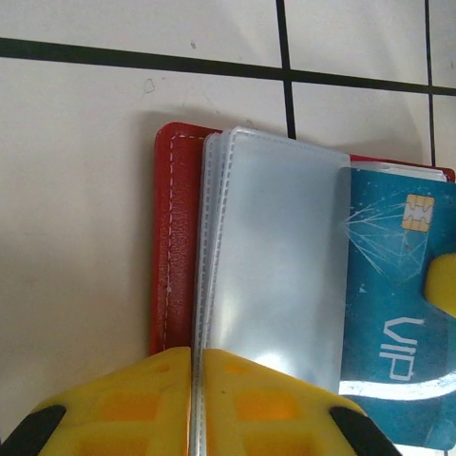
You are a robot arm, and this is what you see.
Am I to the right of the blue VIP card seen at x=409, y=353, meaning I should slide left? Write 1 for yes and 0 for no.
0
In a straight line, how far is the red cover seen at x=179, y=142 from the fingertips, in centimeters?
Distance is 5.6 centimeters.
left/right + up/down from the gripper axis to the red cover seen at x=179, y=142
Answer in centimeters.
It's 0.4 centimeters left and 5.1 centimeters up in the gripper's frame.
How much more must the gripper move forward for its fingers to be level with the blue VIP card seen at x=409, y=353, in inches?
Roughly 0.8 inches ahead of the tips.
